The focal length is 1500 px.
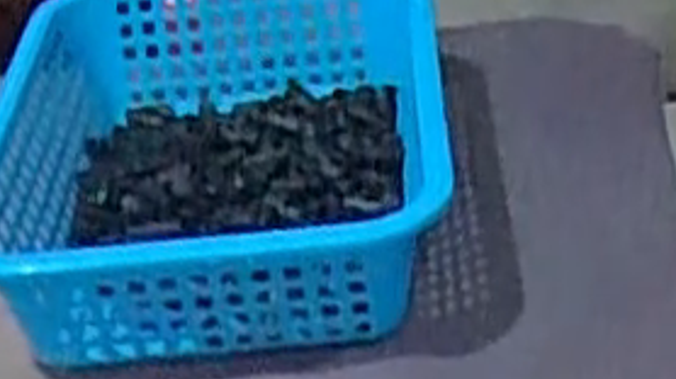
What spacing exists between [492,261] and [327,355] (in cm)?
10.3

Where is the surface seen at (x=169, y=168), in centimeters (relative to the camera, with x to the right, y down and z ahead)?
(-8.5, -1.1, 76.6)

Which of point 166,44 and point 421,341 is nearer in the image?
point 421,341

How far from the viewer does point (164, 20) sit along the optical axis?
2.867ft

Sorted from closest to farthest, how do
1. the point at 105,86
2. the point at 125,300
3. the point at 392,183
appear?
the point at 125,300, the point at 392,183, the point at 105,86

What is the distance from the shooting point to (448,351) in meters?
0.69

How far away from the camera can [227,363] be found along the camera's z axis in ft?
2.24

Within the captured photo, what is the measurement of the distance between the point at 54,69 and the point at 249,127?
118 mm

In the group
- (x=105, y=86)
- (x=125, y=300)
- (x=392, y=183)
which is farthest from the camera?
(x=105, y=86)

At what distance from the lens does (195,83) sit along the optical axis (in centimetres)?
87.7

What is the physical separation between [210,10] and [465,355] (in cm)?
29.0

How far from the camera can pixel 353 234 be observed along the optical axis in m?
0.62

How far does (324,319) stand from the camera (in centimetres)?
66.7

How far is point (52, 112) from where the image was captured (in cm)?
80.8

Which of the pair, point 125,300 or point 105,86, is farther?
point 105,86

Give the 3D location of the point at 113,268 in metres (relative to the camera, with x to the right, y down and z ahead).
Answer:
(-0.094, 0.033, 0.636)

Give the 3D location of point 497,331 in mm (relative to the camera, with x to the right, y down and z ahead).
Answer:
(75, 67, 703)

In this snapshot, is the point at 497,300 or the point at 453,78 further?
the point at 453,78

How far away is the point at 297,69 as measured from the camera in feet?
2.90

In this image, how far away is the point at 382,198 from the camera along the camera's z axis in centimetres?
72.8

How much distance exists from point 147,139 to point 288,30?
0.11 m

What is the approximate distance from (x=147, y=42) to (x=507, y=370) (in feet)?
1.03

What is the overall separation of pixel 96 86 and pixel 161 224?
146mm
